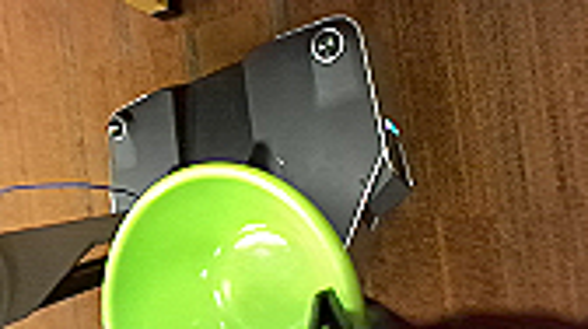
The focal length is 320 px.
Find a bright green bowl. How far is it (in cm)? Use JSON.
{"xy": [229, 253], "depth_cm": 17.3}
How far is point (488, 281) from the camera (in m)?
0.702
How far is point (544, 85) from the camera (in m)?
0.643
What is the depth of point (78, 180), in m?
1.286
